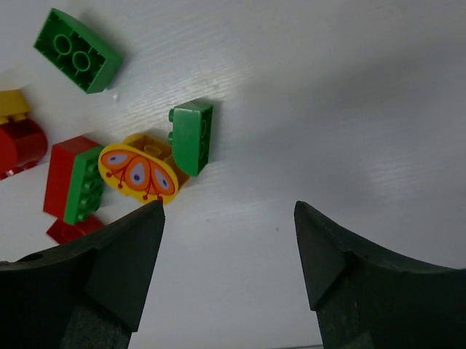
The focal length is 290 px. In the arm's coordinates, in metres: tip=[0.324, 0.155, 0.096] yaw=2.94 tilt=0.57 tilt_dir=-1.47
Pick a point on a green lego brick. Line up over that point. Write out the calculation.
Green lego brick: pixel (84, 57)
Where the gripper would land: (252, 164)
Error right in the image ~ -0.117 m
Error up in the image ~ 0.078 m
Image right, in the arm's axes = (cos(yaw), sin(yaw)) = (cos(2.94), sin(2.94)) = (-0.980, 0.200)
Image up, in the arm's axes = (-sin(yaw), cos(yaw)) = (-0.200, -0.980)
Move = error right * image right + error up * image up = -0.117 * (-0.980, 0.200) + 0.078 * (-0.200, -0.980) = (0.099, -0.100) m
New position = tip + move = (0.324, 0.155) + (0.099, -0.100) = (0.423, 0.055) m
Length of the move = sqrt(0.099**2 + (-0.100)**2) = 0.141 m
Lined up to begin with (within 0.02 m)? 0.141 >= 0.02, so no
